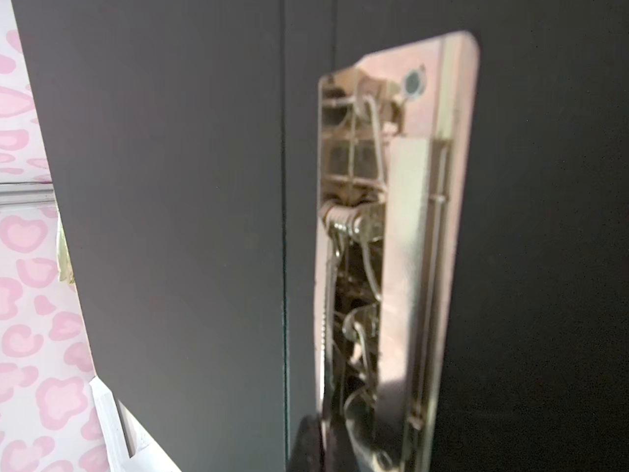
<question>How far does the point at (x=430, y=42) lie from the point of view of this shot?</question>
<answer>6.1 centimetres</answer>
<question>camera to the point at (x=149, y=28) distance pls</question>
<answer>12.1 centimetres</answer>
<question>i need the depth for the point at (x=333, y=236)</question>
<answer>8.8 centimetres</answer>
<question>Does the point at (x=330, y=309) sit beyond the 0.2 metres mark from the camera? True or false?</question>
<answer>false</answer>
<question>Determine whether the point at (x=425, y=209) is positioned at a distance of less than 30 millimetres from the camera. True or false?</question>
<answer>false</answer>
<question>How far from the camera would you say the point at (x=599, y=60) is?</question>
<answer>4.5 centimetres</answer>
